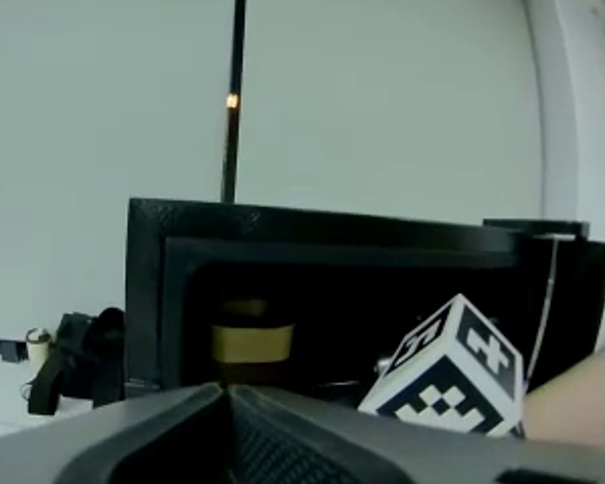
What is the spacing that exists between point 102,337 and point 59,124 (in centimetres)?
75.4

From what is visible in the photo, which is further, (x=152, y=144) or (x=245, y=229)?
(x=152, y=144)

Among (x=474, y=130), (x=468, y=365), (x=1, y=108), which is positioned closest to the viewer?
(x=468, y=365)

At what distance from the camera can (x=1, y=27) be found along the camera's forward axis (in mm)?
647

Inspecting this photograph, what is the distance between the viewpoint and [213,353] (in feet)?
1.082

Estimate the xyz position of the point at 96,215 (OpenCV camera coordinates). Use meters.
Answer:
(-0.695, -0.090, 0.884)

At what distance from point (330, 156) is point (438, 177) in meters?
0.536

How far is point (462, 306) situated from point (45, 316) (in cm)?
123.0

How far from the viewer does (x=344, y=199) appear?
120.1 cm

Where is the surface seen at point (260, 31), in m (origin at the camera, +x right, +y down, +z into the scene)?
(-0.126, -0.795, 1.015)

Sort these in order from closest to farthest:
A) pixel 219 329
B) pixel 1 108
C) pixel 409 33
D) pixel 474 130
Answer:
pixel 219 329 < pixel 1 108 < pixel 409 33 < pixel 474 130

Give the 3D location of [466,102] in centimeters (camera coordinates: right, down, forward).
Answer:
(81.6, -65.6, 139.5)

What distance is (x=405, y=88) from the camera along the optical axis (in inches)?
49.57

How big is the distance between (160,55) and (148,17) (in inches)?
6.81

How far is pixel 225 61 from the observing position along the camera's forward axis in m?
0.991

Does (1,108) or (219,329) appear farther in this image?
(1,108)

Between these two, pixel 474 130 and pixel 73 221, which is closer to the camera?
pixel 73 221

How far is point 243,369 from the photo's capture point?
1.097 ft

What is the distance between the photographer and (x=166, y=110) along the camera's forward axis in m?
0.936

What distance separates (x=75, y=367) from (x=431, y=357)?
939mm

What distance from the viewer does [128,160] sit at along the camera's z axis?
2.974 feet

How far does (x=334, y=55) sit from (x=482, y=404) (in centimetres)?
127.8

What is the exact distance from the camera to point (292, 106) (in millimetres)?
1088
